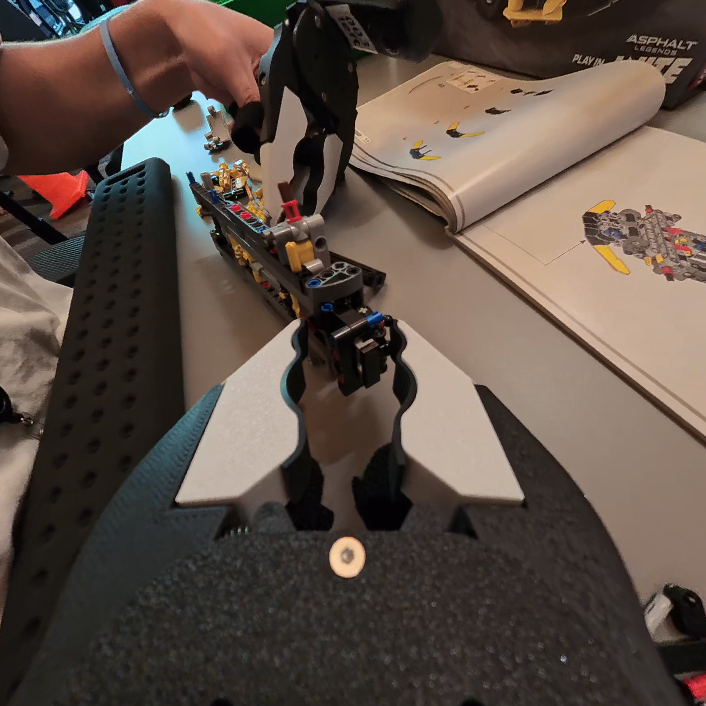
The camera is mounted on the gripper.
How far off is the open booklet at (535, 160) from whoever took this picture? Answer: 223 mm
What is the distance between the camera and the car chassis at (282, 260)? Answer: 139 mm
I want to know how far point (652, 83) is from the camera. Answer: 225 mm
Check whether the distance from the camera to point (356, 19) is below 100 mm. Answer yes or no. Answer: no
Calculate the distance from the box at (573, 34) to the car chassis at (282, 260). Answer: 374 mm
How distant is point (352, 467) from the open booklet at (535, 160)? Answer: 257 mm
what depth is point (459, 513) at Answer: 63 mm
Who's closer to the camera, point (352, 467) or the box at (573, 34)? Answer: point (352, 467)
